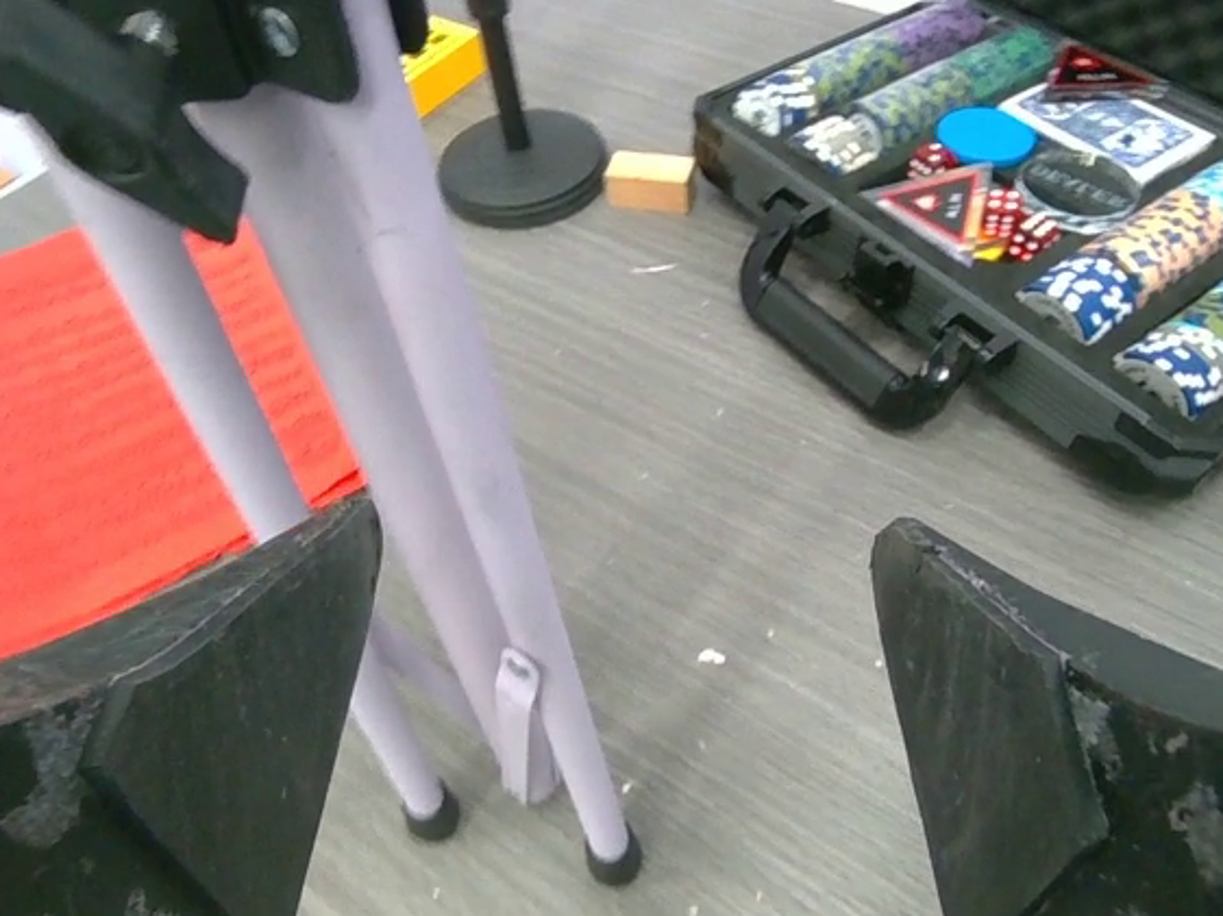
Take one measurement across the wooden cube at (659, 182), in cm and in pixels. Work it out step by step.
Real size ≈ 5.3 cm
Opposite edges: (605, 177), (692, 186)
Size in pixels = √((692 − 605)² + (186 − 177)²) = 87 px
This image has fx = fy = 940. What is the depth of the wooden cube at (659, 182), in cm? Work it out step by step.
Depth = focal length × real size / size in pixels = 940 × 5.3 / 87 = 57.3 cm
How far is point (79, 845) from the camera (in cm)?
7.2
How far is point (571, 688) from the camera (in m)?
0.233
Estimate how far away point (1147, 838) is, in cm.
7.0
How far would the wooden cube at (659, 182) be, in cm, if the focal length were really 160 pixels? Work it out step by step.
Depth = focal length × real size / size in pixels = 160 × 5.3 / 87 = 9.7 cm
